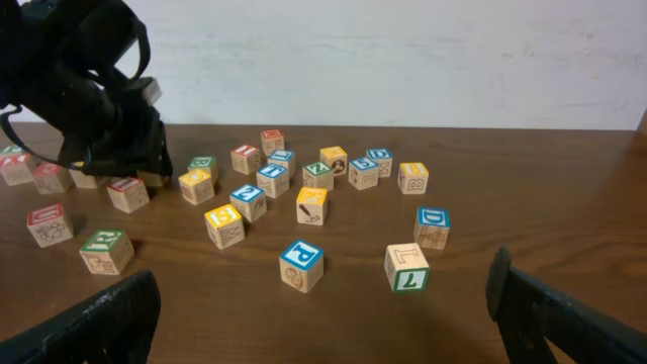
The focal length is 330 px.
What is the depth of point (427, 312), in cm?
27.5
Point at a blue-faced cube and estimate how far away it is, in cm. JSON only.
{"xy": [301, 258], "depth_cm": 28.8}
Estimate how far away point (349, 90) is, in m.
0.582
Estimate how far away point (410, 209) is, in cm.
39.7
